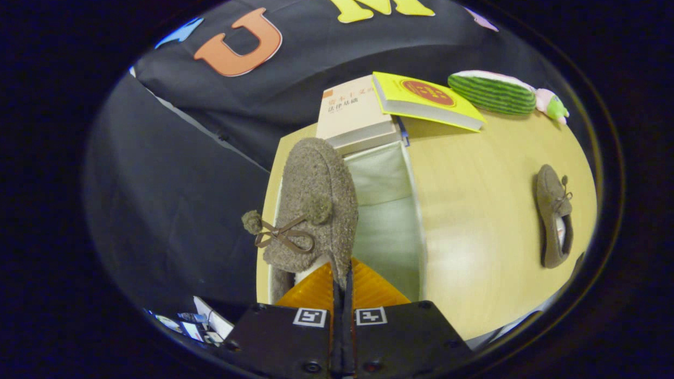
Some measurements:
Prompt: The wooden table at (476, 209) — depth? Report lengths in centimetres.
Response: 24.6

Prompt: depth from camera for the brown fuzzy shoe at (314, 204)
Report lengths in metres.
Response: 0.126

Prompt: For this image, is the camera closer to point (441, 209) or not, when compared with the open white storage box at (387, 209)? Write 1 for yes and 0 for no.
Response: 1

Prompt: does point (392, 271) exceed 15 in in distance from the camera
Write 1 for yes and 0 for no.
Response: 0

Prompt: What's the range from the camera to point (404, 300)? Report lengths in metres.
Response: 0.072

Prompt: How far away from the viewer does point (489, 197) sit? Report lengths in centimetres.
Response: 24.0

